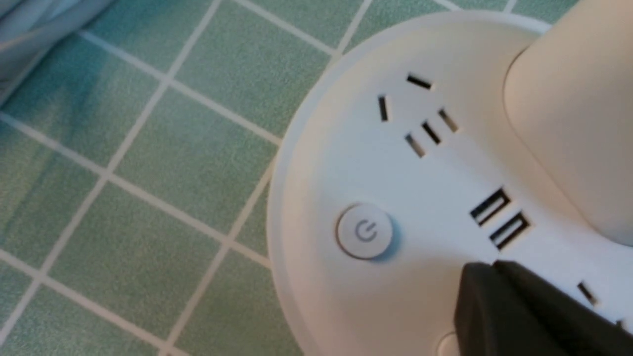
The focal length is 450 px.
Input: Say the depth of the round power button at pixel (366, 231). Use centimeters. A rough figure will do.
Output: 12 cm
